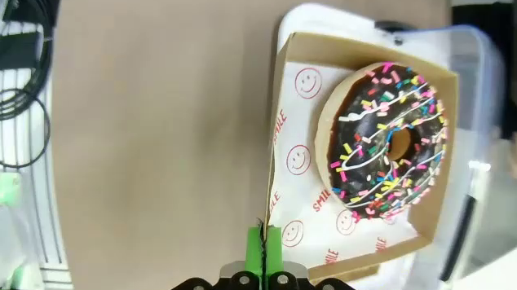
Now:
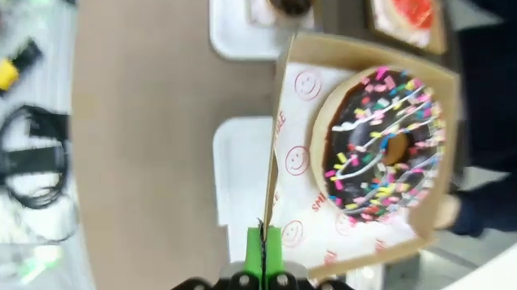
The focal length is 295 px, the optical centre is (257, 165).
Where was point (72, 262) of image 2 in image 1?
[33, 199]
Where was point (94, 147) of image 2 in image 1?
[92, 15]
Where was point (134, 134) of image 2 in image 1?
[158, 2]
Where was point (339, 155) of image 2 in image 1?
moved
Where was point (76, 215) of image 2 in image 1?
[45, 132]
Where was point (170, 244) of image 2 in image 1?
[184, 179]
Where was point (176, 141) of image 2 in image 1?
[220, 23]
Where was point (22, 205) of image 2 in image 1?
out of view
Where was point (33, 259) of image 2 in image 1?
out of view
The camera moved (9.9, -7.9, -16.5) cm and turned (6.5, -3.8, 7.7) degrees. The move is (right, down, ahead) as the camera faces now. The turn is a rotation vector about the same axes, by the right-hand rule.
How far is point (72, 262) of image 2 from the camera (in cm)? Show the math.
Match in image 1: (33, 199)
Lens distortion: too large to triangulate
Depth ≈ 57.9 cm
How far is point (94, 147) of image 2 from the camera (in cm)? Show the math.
Match in image 1: (92, 15)
Lens distortion: too large to triangulate
Depth ≈ 45.2 cm
